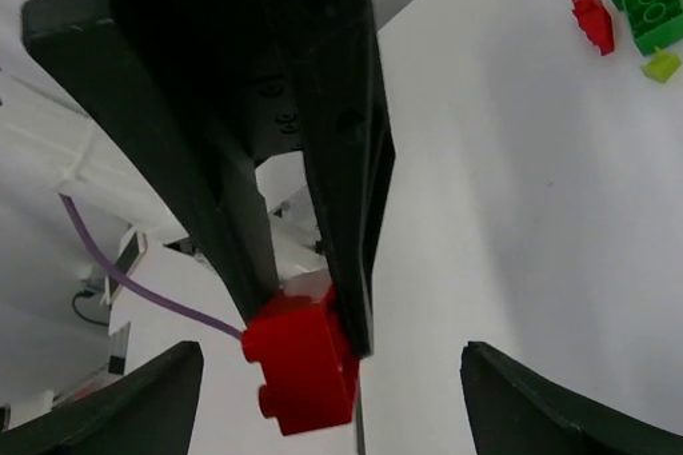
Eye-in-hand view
fingertips → the red lego near 592,16: 37.0 cm
